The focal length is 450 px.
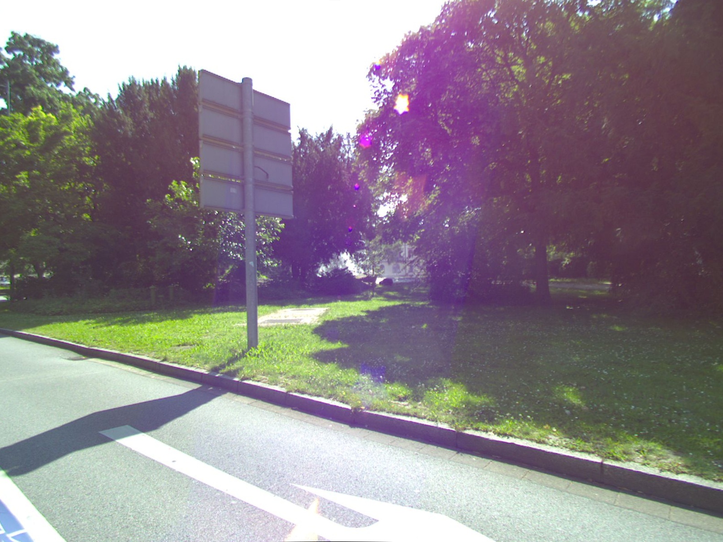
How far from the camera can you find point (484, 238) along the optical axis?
18390mm

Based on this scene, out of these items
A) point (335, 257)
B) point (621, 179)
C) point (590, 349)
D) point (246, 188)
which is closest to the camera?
point (590, 349)

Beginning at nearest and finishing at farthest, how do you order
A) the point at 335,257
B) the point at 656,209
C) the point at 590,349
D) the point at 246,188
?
the point at 590,349 < the point at 246,188 < the point at 656,209 < the point at 335,257

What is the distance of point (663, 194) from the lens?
9.66 meters

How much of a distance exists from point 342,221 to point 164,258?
10.2 meters

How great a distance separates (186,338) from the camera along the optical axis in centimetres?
949

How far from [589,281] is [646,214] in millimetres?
22080

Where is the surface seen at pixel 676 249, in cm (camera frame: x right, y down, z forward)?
(751, -50, 1121)

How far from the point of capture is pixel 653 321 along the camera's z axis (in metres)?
9.89

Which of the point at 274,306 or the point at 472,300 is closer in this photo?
the point at 472,300

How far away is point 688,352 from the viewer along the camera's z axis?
6.73 m

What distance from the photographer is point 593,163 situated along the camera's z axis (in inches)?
398

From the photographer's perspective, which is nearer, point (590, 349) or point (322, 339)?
point (590, 349)

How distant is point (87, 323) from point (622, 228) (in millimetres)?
14951

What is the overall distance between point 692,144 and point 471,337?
669 centimetres

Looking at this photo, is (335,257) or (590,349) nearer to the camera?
(590,349)

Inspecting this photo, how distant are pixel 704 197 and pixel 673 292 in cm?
279

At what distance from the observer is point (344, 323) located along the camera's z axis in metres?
11.0

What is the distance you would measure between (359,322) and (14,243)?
21.4m

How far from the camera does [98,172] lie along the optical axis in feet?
66.4

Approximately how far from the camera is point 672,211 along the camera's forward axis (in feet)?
29.5

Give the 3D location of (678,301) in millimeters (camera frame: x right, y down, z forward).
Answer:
(7148, 657, 10629)

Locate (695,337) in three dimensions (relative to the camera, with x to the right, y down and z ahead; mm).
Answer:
(5570, 1087, 7869)
